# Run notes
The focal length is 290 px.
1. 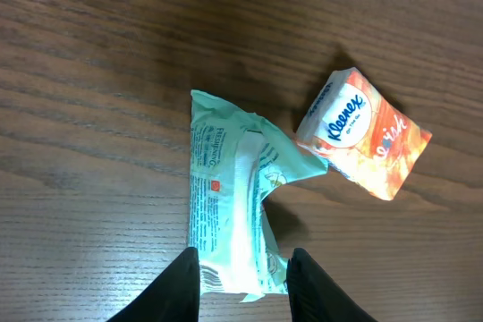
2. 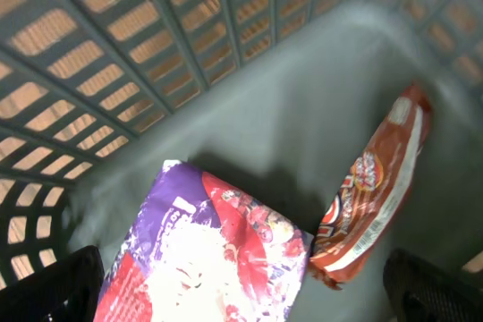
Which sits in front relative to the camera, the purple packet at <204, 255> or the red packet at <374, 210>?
the purple packet
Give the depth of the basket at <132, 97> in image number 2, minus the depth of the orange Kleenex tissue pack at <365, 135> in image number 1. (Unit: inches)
1.4 inches
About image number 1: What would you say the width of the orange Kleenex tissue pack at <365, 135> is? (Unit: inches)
approximately 1.9 inches
